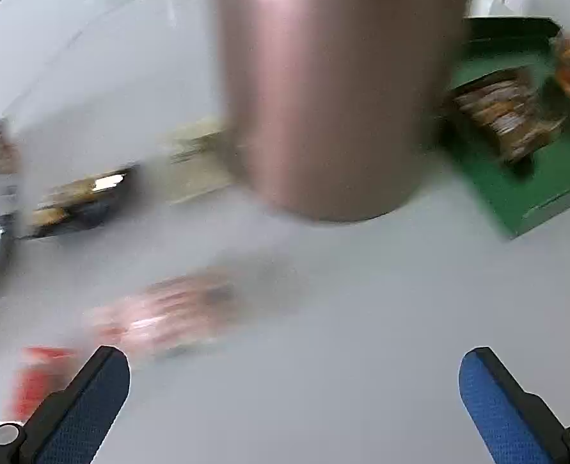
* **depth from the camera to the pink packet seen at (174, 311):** 0.19 m
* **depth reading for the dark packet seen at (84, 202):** 0.21 m
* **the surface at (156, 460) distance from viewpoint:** 0.17 m
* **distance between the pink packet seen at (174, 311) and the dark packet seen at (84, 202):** 0.09 m
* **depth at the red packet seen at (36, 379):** 0.17 m
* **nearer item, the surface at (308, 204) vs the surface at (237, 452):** the surface at (237, 452)
